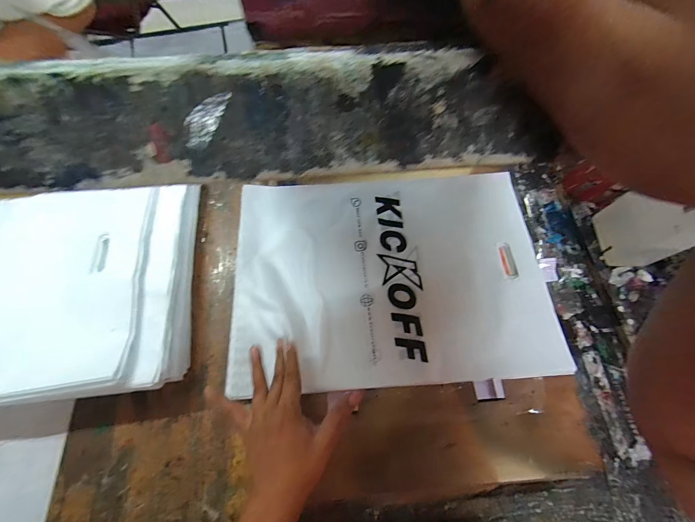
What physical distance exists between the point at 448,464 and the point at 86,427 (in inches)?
19.54

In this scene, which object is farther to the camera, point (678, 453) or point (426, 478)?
point (426, 478)

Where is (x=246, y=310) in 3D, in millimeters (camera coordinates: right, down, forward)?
(-155, 76, 463)

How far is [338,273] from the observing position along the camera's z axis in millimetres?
502

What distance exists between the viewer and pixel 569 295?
0.49 metres

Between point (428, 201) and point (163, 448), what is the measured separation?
0.56m

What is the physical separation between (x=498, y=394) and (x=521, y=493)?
0.381 ft

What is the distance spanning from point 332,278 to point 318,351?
4.75 inches

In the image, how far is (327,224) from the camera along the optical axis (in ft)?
1.77

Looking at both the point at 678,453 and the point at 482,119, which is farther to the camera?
the point at 678,453

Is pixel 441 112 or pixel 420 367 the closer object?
pixel 441 112

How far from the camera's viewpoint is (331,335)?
0.45 m

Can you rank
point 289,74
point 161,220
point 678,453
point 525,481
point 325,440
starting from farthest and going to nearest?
point 161,220 > point 525,481 > point 325,440 > point 678,453 > point 289,74

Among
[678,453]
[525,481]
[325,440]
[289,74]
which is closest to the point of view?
[289,74]

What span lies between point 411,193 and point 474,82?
19.19 inches

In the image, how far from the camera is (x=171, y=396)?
1.400ft

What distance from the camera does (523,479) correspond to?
1.283ft

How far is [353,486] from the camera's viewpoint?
39.0cm

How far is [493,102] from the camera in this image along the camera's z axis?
91 millimetres

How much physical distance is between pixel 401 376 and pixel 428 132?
408 mm

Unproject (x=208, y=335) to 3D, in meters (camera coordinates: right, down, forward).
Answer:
(-0.216, 0.116, 0.466)

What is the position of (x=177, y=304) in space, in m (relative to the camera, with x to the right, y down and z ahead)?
(-0.251, 0.064, 0.442)

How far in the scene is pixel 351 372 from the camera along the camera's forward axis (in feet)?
1.43
